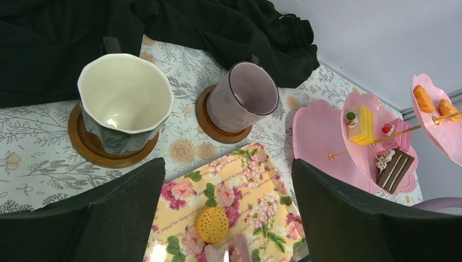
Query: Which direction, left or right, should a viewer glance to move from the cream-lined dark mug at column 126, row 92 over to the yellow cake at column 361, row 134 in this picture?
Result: Right.
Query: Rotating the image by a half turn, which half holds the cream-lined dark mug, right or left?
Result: Right.
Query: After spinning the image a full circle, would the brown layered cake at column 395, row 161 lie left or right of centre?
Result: Right.
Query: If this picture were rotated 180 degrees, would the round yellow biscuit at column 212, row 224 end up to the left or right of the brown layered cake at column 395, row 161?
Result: Right.
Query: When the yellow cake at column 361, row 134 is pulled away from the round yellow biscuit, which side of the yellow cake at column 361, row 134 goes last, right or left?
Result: Left.
